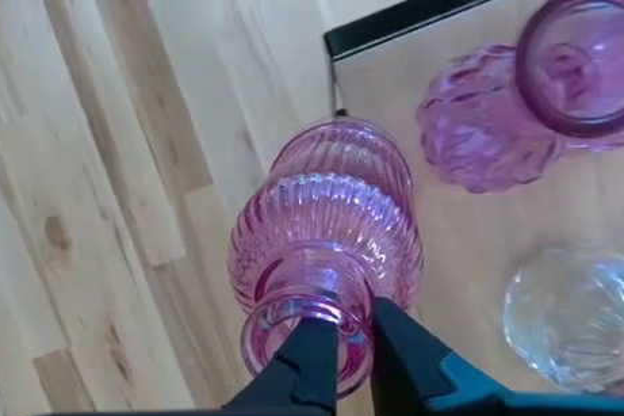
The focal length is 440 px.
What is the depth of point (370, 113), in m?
0.221
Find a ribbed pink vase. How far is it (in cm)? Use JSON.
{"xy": [324, 244], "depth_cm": 11.6}
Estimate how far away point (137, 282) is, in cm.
39.0
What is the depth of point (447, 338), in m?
0.227
